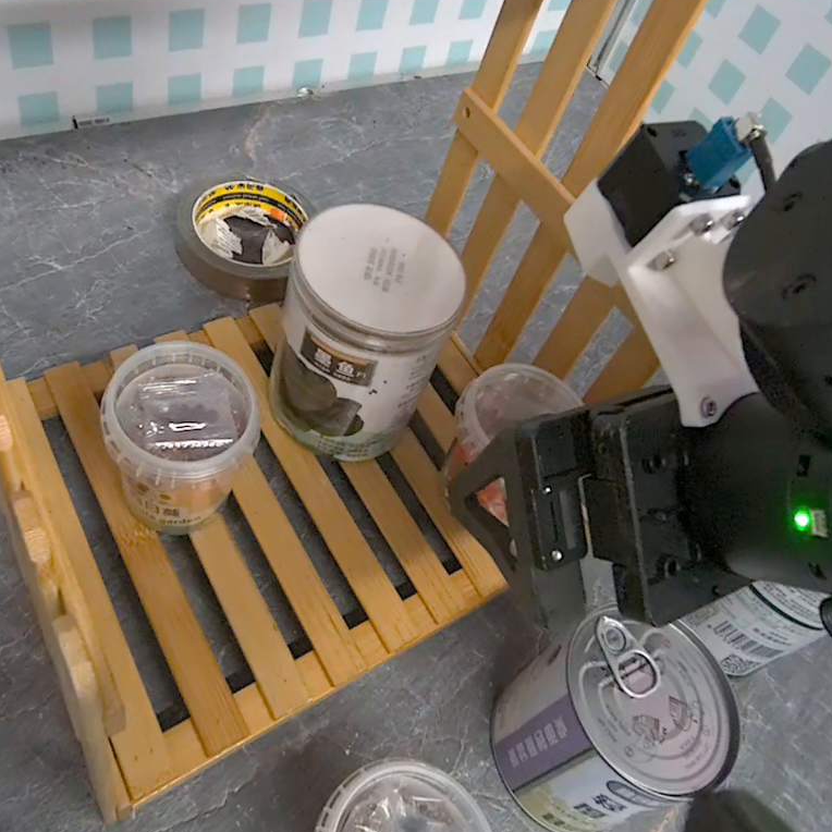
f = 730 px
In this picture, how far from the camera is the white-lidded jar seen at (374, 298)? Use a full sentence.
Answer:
The white-lidded jar seen at (374, 298) lies at roughly 13 inches from the camera.
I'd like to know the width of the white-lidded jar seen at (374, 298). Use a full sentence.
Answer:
A gripper closing on the white-lidded jar seen at (374, 298) needs an opening of about 3 inches.
